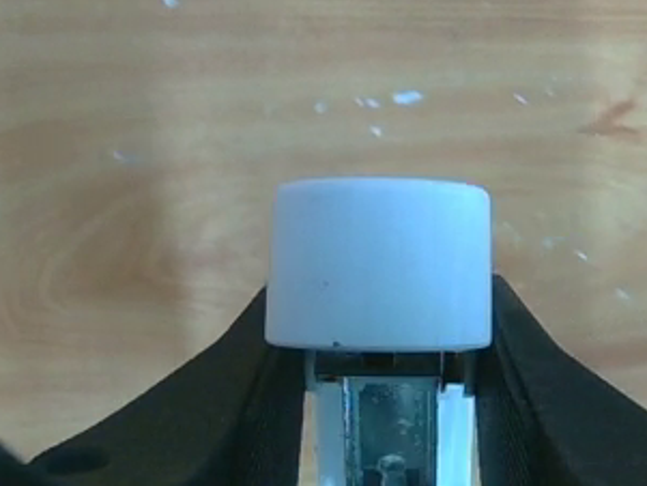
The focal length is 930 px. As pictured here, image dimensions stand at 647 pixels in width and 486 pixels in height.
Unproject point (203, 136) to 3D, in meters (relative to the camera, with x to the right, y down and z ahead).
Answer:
(-0.030, -0.027, 0.235)

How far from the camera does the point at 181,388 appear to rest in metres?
0.100

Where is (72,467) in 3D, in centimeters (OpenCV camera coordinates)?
(-2.0, 1.8, 7.6)

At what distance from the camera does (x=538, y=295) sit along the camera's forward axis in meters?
0.283

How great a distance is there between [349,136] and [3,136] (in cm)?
8.7

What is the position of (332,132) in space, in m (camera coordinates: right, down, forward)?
(0.003, -0.030, 0.249)

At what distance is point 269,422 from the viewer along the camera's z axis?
94 mm

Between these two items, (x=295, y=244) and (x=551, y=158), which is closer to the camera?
(x=295, y=244)

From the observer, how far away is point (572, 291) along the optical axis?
0.944 ft

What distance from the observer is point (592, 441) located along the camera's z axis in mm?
81

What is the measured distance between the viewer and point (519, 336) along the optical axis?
0.373ft

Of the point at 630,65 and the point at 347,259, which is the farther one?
the point at 630,65

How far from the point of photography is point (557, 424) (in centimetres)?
8.7

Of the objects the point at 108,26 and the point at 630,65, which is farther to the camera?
the point at 630,65

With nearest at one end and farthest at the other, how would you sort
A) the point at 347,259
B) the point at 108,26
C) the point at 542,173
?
the point at 347,259, the point at 108,26, the point at 542,173

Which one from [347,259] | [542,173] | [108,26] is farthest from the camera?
[542,173]

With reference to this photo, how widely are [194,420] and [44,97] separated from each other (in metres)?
0.148

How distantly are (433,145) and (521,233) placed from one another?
0.135ft

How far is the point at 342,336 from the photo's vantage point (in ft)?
0.349

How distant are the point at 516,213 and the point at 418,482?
16.3cm

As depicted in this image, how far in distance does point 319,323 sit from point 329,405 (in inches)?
0.90

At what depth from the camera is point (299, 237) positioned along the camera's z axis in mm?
107

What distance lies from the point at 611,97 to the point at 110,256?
0.160 metres
